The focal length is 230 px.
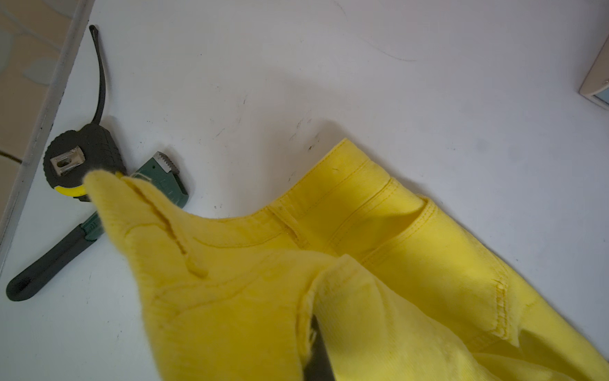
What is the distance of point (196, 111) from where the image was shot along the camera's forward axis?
0.27m

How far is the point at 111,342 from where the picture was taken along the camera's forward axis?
0.24 metres

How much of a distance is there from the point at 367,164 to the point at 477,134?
13.8 centimetres

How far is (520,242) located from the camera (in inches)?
10.23

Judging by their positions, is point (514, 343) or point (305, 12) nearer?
point (514, 343)

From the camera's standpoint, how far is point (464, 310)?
0.23 metres

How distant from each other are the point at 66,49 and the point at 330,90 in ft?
1.29

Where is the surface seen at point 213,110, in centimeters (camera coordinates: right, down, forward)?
(-10.9, -8.9, 27.4)

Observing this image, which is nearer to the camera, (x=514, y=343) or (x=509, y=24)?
(x=514, y=343)

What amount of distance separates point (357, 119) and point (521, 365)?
0.895 feet

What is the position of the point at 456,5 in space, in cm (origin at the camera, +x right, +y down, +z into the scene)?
(18.2, -20.8, 29.1)

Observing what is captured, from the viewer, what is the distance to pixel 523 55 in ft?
0.93

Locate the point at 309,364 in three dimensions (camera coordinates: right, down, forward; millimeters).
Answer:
(1, 48, 67)

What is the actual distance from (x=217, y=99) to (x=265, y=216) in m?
0.15

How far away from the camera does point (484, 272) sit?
9.45 inches

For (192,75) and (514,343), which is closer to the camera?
(514,343)

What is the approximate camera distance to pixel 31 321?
24.4 cm

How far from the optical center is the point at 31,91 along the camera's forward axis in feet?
0.99

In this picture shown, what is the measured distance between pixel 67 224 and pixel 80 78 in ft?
0.55

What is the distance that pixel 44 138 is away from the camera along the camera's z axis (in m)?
0.30

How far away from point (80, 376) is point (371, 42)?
48.5cm
